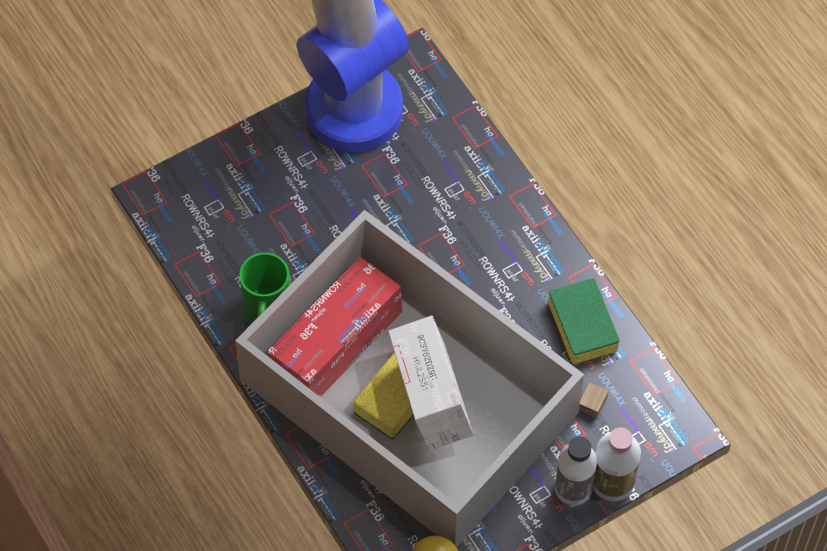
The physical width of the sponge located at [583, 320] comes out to 0.07 metres.
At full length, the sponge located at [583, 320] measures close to 0.11 metres.
